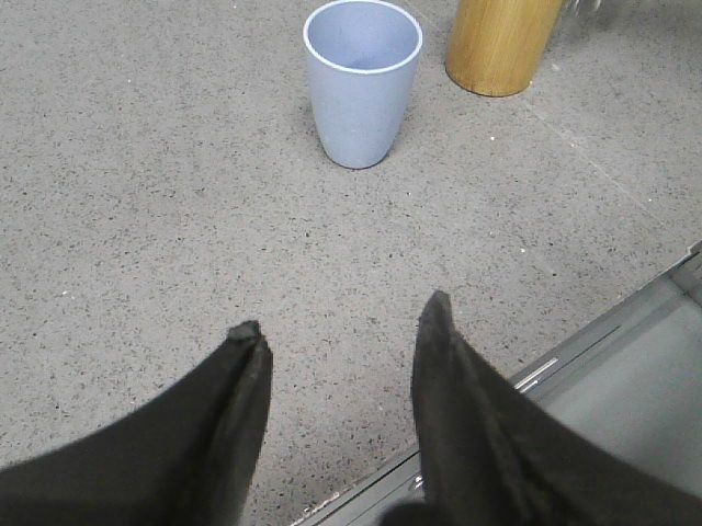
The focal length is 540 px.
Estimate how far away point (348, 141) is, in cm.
39.6
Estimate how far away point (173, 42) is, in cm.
51.1
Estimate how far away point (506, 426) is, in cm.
7.9
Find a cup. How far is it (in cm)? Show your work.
Pixel: (362, 43)
Opposite edges: (309, 84), (411, 84)
Span in pixels = 411 - 309 = 102 px
Actual span ≈ 6.9 cm
Distance = focal length * actual span / span in pixels = 540 * 6.9 / 102 = 36.5 cm
